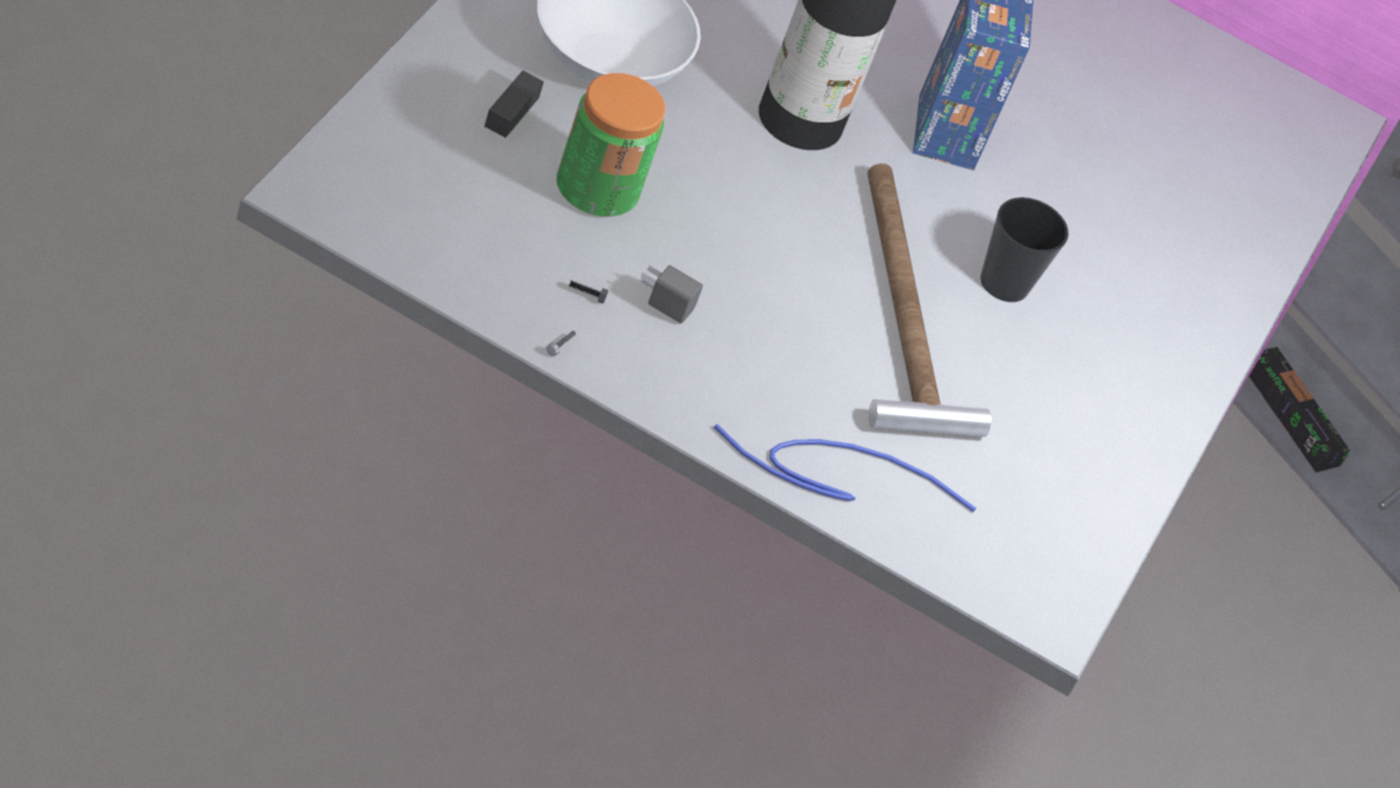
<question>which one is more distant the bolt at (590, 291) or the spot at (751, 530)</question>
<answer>spot at (751, 530)</answer>
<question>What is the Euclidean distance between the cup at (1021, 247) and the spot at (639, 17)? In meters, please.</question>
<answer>0.47</answer>
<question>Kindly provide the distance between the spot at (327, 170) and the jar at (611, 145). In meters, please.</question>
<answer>0.27</answer>
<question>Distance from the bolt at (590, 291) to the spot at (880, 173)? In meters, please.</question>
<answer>0.35</answer>
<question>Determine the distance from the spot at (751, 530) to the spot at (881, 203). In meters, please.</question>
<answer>0.97</answer>
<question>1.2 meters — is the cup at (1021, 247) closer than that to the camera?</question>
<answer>No.</answer>
